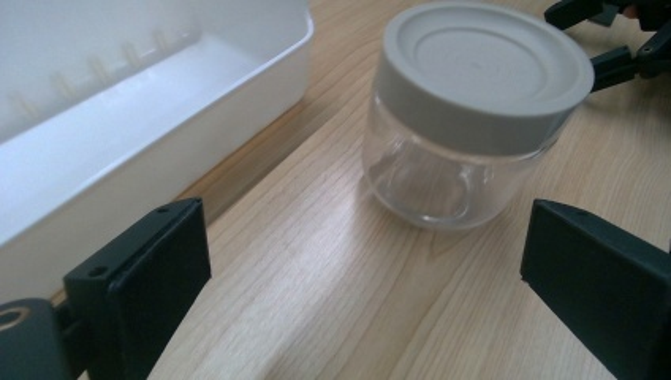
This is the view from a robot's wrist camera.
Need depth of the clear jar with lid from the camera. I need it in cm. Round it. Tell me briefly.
11 centimeters, roughly.
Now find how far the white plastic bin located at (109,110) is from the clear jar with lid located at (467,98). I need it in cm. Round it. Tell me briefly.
About 23 centimeters, straight-line.
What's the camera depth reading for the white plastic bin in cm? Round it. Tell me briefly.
Looks like 23 centimeters.
